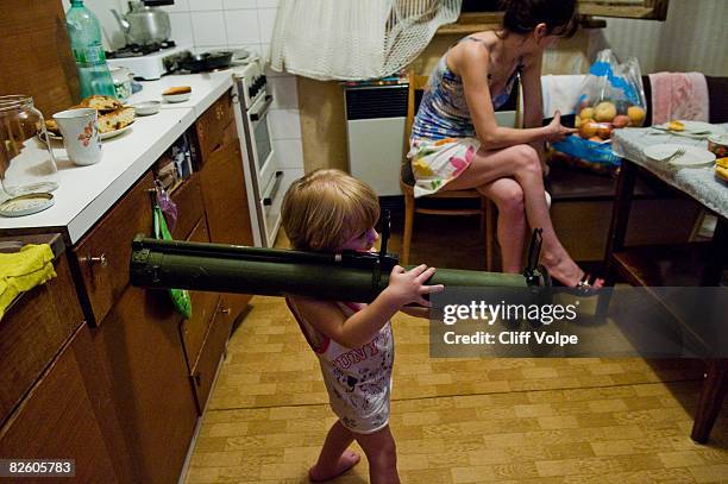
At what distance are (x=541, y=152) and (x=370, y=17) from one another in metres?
0.97

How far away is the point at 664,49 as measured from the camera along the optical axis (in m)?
2.54

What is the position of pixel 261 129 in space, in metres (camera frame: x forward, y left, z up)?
(2.40, 0.46, 0.51)

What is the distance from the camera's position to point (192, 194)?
150 centimetres

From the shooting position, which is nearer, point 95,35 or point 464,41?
point 95,35

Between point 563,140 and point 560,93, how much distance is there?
0.25 m

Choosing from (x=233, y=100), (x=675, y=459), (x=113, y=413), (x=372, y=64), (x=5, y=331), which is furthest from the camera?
(x=372, y=64)

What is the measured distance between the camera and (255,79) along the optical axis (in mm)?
2262

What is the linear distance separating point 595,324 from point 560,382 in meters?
0.38

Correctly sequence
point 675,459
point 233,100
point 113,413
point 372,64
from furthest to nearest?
1. point 372,64
2. point 233,100
3. point 675,459
4. point 113,413

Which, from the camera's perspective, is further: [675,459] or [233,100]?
[233,100]

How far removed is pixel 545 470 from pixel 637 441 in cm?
30

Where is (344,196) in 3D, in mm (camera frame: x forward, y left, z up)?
(911, 34, 77)

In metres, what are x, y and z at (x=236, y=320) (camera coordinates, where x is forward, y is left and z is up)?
(2.10, 0.50, -0.31)

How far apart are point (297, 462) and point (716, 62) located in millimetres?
2448

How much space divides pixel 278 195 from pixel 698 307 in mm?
1876

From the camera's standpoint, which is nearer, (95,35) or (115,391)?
(115,391)

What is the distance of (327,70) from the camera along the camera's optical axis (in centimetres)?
244

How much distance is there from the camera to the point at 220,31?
256cm

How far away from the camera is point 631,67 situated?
87.2 inches

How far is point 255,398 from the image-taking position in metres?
1.71

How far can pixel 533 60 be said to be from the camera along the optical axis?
193 cm

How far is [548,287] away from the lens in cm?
101
